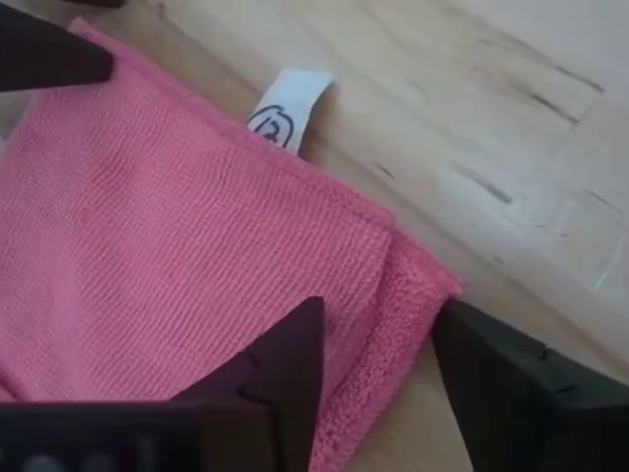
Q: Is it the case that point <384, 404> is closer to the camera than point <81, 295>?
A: Yes
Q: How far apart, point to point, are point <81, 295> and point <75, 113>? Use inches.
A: 2.4 inches
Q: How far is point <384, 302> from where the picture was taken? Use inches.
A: 4.1 inches
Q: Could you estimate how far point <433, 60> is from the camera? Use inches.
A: 4.5 inches
